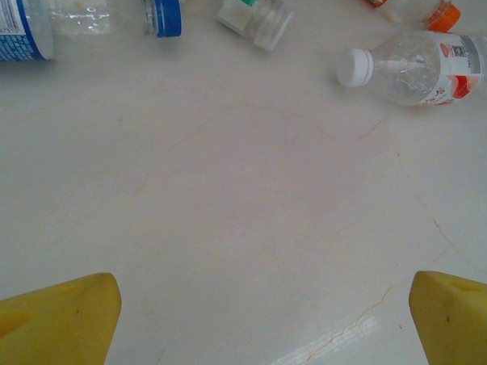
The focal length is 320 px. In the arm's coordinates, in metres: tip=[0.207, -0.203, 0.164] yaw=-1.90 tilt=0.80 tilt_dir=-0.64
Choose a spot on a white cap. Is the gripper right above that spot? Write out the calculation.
White cap: pixel (356, 65)
Spot straight below the gripper: (202, 277)
Error right in the picture ≈ 0.113 m
Error up in the picture ≈ 0.167 m
Picture right, in the arm's axes = (cos(yaw), sin(yaw)) = (cos(-1.90), sin(-1.90)) = (-0.323, -0.946)
Picture up, in the arm's axes = (-sin(yaw), cos(yaw)) = (0.946, -0.323)
Move = error right * picture right + error up * picture up = 0.113 * (-0.323, -0.946) + 0.167 * (0.946, -0.323) = (0.121, -0.161) m
Goal = tip + move = (0.207, -0.203) + (0.121, -0.161) = (0.328, -0.364) m
Length of the move = sqrt(0.121^2 + (-0.161)^2) = 0.201 m
Lined up (within 0.02 m)? 0.201 >= 0.02, so no
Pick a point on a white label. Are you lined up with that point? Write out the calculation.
White label: pixel (460, 65)
Spot straight below the gripper: (202, 277)
Error right in the picture ≈ 0.205 m
Error up in the picture ≈ 0.171 m
Picture right, in the arm's axes = (cos(yaw), sin(yaw)) = (cos(-1.90), sin(-1.90)) = (-0.323, -0.946)
Picture up, in the arm's axes = (-sin(yaw), cos(yaw)) = (0.946, -0.323)
Move = error right * picture right + error up * picture up = 0.205 * (-0.323, -0.946) + 0.171 * (0.946, -0.323) = (0.096, -0.249) m
Goal = tip + move = (0.207, -0.203) + (0.096, -0.249) = (0.303, -0.452) m
Length of the move = sqrt(0.096^2 + (-0.249)^2) = 0.267 m
Lined up (within 0.02 m)? 0.267 >= 0.02, so no
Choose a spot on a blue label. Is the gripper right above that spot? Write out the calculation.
Blue label: pixel (18, 46)
Spot straight below the gripper: (202, 277)
Error right in the picture ≈ -0.126 m
Error up in the picture ≈ 0.141 m
Picture right, in the arm's axes = (cos(yaw), sin(yaw)) = (cos(-1.90), sin(-1.90)) = (-0.323, -0.946)
Picture up, in the arm's axes = (-sin(yaw), cos(yaw)) = (0.946, -0.323)
Move = error right * picture right + error up * picture up = -0.126 * (-0.323, -0.946) + 0.141 * (0.946, -0.323) = (0.174, 0.074) m
Goal = tip + move = (0.207, -0.203) + (0.174, 0.074) = (0.381, -0.129) m
Length of the move = sqrt(0.174^2 + 0.074^2) = 0.189 m
Lined up (within 0.02 m)? 0.189 >= 0.02, so no
